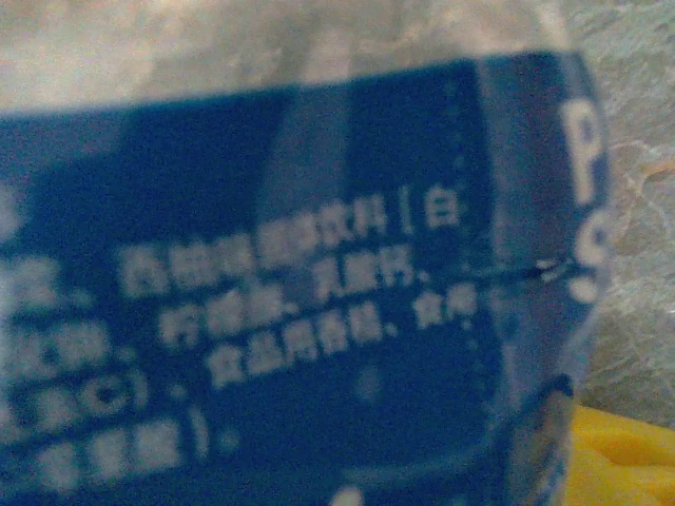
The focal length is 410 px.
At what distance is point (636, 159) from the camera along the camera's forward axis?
0.069 m

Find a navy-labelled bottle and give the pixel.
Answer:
(296,296)

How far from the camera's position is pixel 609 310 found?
78 mm

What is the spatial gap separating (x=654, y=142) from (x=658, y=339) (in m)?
0.038

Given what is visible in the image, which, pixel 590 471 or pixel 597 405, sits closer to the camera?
pixel 590 471

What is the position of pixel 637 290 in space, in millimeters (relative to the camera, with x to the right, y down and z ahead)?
(55, 8, 76)

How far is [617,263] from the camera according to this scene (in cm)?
7.5

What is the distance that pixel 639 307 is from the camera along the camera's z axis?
0.077m

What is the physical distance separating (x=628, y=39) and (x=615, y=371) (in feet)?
0.200

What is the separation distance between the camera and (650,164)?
6.9cm

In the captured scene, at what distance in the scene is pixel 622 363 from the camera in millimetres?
81

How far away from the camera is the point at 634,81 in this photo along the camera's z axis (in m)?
0.065

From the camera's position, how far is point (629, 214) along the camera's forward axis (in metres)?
0.072

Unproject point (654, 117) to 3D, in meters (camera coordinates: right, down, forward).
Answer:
(0.051, -0.021, 0.066)

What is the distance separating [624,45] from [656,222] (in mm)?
30
